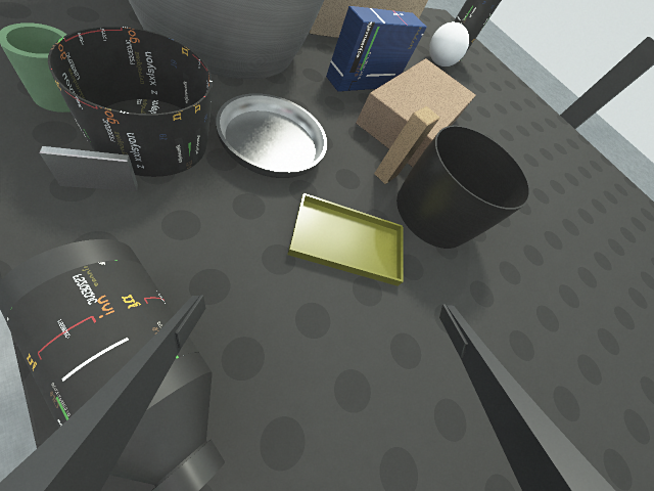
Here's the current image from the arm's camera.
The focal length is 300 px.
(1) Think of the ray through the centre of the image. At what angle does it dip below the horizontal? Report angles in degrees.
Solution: 54°.
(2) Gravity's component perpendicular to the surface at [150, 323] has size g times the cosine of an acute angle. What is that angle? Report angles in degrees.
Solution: 37°.
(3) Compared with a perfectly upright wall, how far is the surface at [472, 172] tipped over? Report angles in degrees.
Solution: 3°.
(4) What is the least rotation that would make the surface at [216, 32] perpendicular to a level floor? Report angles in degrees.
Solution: 14°.
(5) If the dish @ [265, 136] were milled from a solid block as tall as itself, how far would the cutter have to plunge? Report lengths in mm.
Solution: 15 millimeters.
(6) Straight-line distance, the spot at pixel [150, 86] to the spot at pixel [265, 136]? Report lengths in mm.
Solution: 112 millimeters.
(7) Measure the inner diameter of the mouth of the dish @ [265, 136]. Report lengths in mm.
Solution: 106 millimeters.
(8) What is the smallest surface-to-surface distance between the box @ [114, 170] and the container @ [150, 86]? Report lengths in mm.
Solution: 8 millimeters.
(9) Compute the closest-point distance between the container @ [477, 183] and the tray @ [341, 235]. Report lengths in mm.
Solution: 14 millimeters.
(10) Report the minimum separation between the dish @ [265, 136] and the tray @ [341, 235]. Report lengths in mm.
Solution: 20 millimeters.
